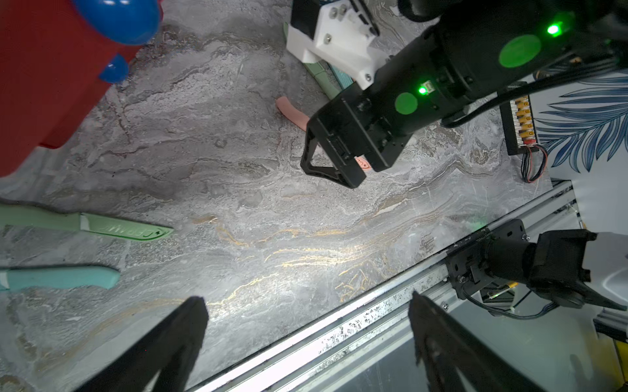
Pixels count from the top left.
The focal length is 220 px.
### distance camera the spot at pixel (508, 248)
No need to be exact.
36 cm

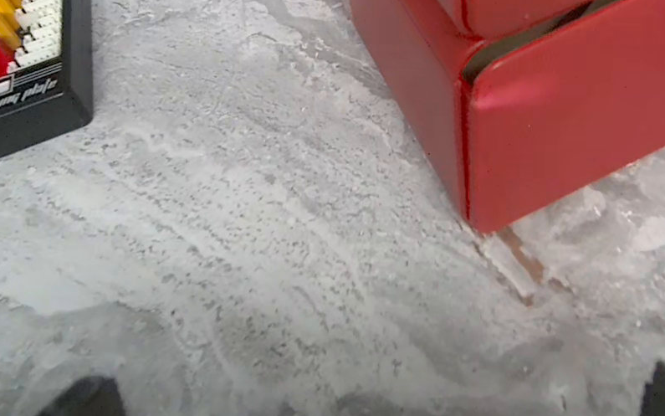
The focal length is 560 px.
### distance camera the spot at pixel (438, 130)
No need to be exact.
15 cm

